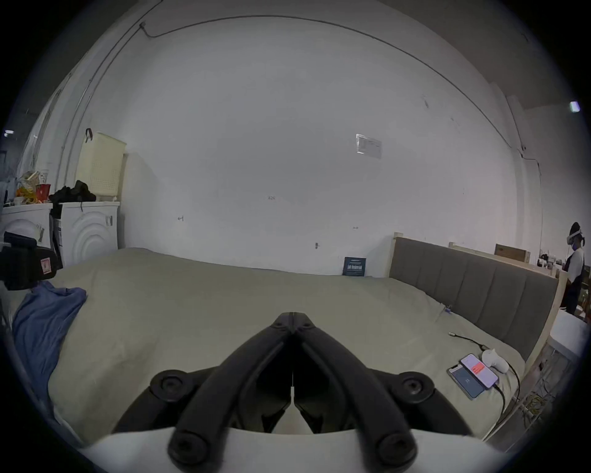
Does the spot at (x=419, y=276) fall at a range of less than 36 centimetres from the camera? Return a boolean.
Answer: False
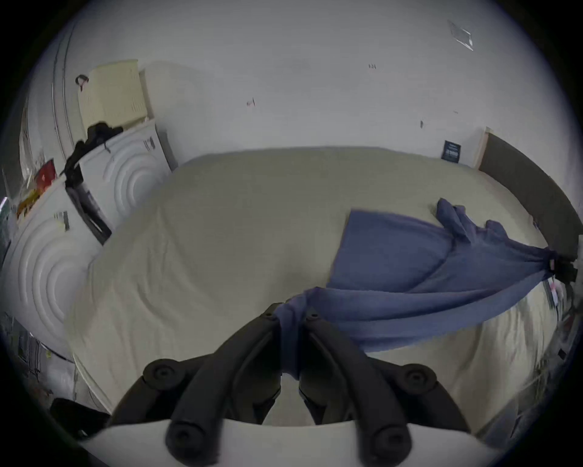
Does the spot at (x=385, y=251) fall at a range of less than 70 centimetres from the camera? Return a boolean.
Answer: True
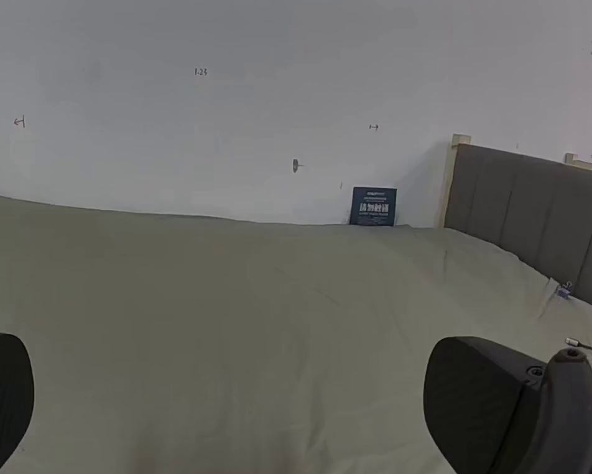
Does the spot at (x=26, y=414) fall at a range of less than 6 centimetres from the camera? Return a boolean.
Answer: False
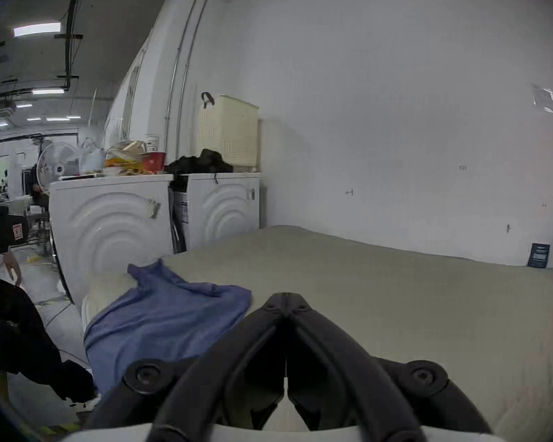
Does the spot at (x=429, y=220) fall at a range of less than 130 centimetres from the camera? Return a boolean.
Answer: True
